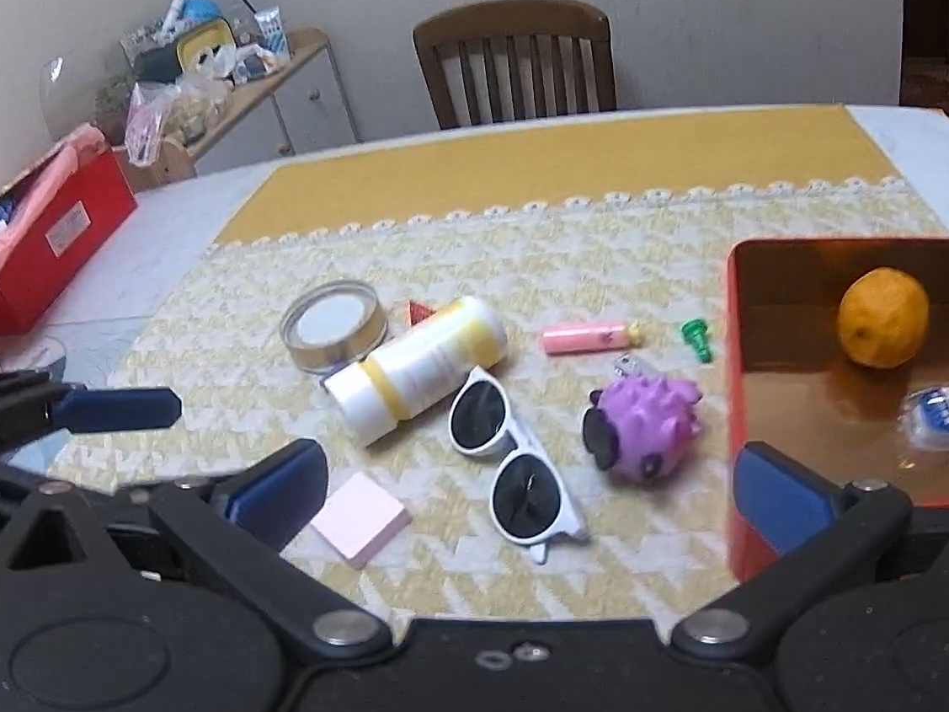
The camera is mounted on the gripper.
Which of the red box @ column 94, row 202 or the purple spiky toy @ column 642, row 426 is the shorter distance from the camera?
Should be the purple spiky toy.
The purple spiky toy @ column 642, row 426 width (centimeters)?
Best guess: 5.8 cm.
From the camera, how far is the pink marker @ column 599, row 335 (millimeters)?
About 378 mm from the camera.
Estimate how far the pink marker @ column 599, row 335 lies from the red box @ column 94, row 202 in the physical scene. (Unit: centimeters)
Looks like 71.5 cm.
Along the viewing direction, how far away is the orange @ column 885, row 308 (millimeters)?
290 mm or so.
